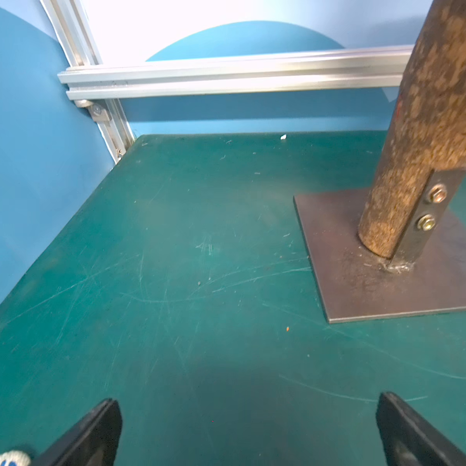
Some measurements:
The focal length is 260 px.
left or right of the gripper, the base plate @ 443,291?
Answer: Right.
Could you estimate how far the base plate @ 443,291 is from the camera? Report lengths in mm.
Answer: Roughly 188 mm.
